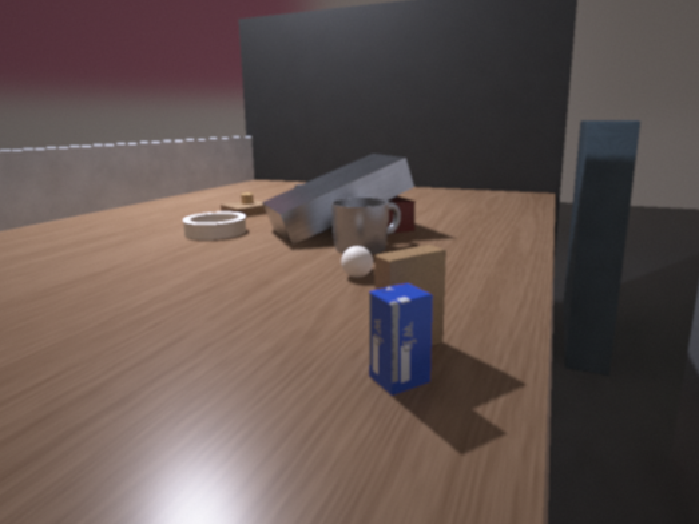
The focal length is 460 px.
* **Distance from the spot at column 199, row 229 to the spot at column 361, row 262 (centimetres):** 31
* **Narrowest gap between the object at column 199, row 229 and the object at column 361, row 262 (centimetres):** 24
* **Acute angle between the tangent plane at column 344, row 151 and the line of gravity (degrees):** 0
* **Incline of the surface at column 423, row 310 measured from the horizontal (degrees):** 90
